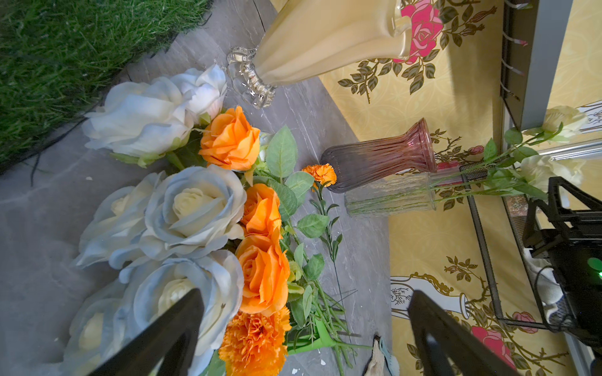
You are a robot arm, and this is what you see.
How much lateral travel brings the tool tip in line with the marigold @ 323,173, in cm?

Roughly 4.0 cm to the right.

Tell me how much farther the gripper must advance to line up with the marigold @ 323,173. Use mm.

308 mm more.

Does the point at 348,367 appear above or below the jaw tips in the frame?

The point at 348,367 appears below the jaw tips in the frame.

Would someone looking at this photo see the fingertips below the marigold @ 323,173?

Yes.

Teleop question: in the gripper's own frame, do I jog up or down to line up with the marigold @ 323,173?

It's down in the gripper's frame.

